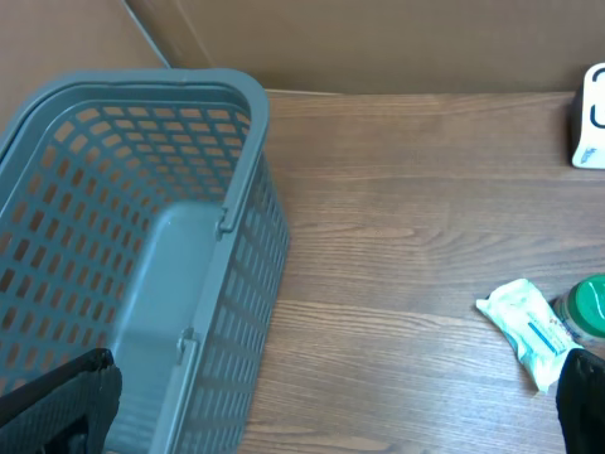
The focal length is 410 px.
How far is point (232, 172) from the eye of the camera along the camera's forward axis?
0.559 m

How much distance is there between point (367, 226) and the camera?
616mm

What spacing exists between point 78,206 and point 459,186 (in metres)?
0.527

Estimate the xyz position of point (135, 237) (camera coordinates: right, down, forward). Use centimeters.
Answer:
(-25.6, 1.7, 63.8)

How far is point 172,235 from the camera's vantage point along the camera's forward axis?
67.7 cm

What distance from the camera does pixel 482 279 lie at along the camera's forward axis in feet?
1.779

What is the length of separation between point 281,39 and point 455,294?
19.63 inches

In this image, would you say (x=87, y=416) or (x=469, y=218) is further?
(x=469, y=218)

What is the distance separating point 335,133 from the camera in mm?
701

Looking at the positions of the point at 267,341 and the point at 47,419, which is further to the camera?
the point at 267,341

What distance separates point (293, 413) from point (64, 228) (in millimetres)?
370

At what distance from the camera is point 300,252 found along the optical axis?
62.3 cm

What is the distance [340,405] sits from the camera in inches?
20.49

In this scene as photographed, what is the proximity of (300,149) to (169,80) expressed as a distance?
0.305m

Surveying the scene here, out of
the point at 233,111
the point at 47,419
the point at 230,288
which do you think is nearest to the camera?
the point at 47,419

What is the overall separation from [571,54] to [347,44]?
1.100 ft

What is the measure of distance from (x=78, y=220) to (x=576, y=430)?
569 millimetres

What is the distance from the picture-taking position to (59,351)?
1.741 feet

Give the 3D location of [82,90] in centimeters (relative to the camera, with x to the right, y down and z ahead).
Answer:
(-24.8, -15.5, 47.0)

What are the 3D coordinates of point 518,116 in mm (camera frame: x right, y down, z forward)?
(342, -174, 630)

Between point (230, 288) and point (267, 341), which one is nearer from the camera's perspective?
point (230, 288)

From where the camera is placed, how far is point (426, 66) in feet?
2.172

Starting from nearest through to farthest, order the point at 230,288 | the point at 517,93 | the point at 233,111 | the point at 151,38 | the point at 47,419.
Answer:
the point at 47,419 < the point at 230,288 < the point at 233,111 < the point at 517,93 < the point at 151,38
